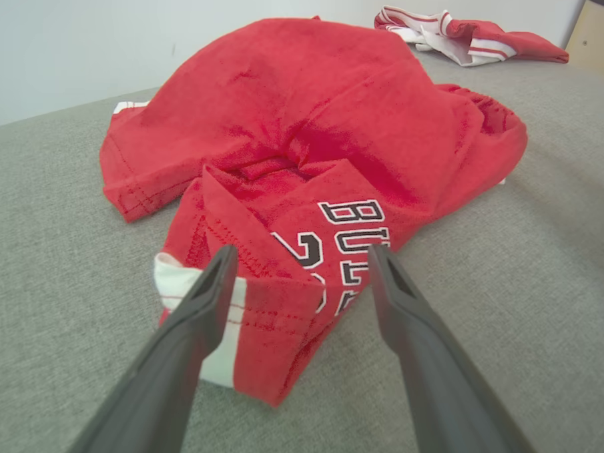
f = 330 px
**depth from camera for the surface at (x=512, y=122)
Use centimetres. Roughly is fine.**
22 centimetres.

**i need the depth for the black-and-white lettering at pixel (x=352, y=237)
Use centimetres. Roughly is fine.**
15 centimetres.

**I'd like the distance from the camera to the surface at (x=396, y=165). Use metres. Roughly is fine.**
0.17 metres.

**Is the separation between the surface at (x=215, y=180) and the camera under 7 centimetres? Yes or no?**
No.

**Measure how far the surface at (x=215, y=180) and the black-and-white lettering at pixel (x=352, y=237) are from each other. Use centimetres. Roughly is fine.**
7 centimetres.

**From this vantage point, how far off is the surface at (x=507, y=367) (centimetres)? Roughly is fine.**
14 centimetres.

